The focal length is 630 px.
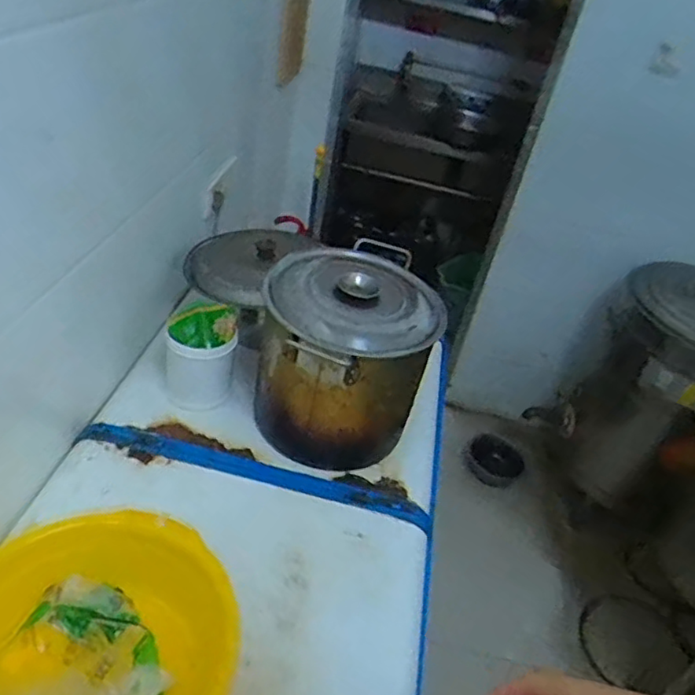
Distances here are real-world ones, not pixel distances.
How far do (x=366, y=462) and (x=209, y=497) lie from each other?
250mm

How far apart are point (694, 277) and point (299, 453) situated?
1724 millimetres

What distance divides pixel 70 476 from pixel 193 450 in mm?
172

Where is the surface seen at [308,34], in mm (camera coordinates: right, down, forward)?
(-111, -893, 1785)

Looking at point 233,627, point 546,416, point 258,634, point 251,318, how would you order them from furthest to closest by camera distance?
point 546,416
point 251,318
point 258,634
point 233,627

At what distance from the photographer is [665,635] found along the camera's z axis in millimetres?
1745

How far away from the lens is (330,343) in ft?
2.758

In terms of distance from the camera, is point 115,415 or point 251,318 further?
point 251,318

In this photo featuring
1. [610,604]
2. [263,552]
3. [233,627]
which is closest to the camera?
[233,627]

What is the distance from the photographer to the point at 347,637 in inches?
31.31

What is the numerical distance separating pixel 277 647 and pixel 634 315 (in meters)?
1.724

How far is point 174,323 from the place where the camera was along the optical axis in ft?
3.135

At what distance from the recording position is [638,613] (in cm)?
177.8

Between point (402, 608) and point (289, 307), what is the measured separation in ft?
1.437

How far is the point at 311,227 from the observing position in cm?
204.4

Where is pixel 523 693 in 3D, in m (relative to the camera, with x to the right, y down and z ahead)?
(0.152, 0.298, 0.541)

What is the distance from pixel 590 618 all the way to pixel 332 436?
3.973 ft

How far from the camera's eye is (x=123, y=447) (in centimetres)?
92.9

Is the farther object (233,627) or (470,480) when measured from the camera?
(470,480)

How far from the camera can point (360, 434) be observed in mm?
932

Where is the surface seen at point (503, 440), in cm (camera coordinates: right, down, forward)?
(57.2, 34.1, 229.4)

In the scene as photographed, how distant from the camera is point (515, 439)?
233.6cm

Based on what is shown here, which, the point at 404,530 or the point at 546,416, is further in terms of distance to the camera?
the point at 546,416
